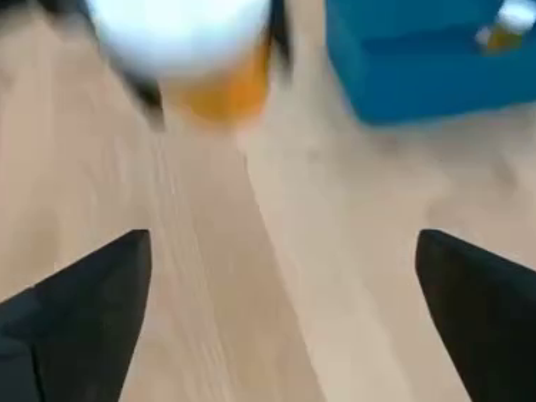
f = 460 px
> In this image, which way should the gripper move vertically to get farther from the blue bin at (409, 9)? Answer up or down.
down
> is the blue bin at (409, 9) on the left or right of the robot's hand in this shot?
right
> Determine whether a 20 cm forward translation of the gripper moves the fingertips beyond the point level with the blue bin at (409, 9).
no
